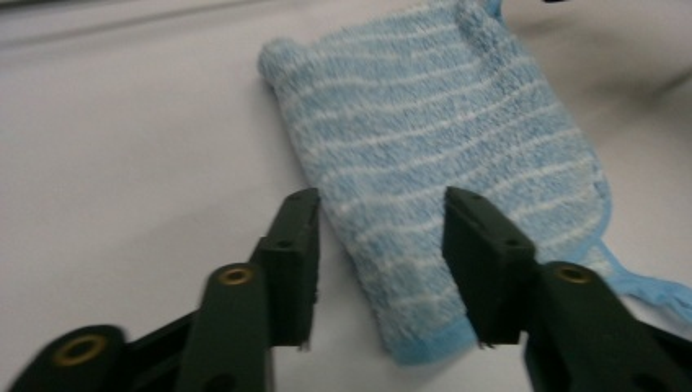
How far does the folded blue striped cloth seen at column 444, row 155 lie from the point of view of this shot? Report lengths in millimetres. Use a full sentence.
Relative to the camera, the folded blue striped cloth seen at column 444, row 155 sits at a depth of 158 millimetres.
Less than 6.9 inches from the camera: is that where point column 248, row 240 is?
yes
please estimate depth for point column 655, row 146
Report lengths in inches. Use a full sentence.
From the viewpoint of this photo, point column 655, row 146 is 8.5 inches away.
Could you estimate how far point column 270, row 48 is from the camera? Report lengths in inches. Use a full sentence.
The distance from the camera to point column 270, row 48 is 6.5 inches.
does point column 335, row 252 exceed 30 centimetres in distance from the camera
no
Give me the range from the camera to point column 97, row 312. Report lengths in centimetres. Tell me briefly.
The depth of point column 97, row 312 is 11.6 centimetres.
